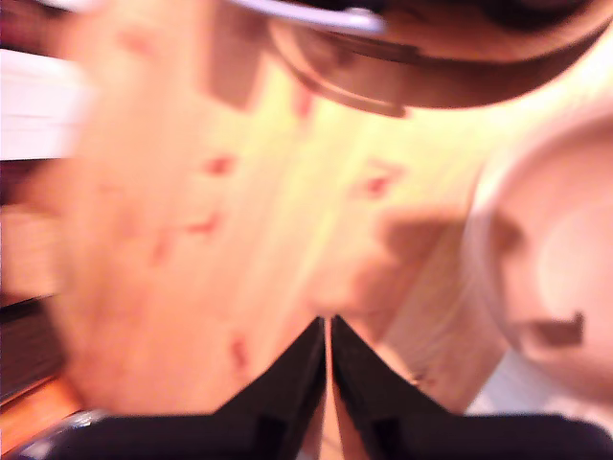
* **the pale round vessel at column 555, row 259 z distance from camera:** 302 millimetres
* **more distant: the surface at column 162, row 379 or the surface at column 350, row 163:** the surface at column 162, row 379
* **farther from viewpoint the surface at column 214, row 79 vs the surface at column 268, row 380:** the surface at column 214, row 79
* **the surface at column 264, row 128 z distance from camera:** 356 millimetres
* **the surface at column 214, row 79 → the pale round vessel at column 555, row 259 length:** 295 millimetres
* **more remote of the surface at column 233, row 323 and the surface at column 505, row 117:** the surface at column 233, row 323
